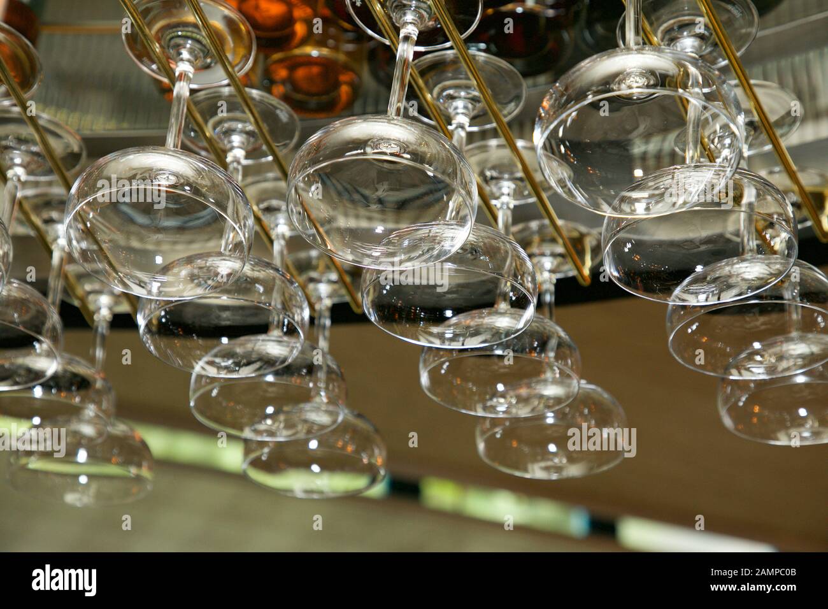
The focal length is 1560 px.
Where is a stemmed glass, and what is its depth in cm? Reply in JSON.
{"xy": [486, 255], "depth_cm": 81.6}
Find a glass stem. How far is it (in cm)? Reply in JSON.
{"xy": [507, 231], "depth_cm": 99.2}
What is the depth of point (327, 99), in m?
1.164
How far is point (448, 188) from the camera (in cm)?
73.5
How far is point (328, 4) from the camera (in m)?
1.059
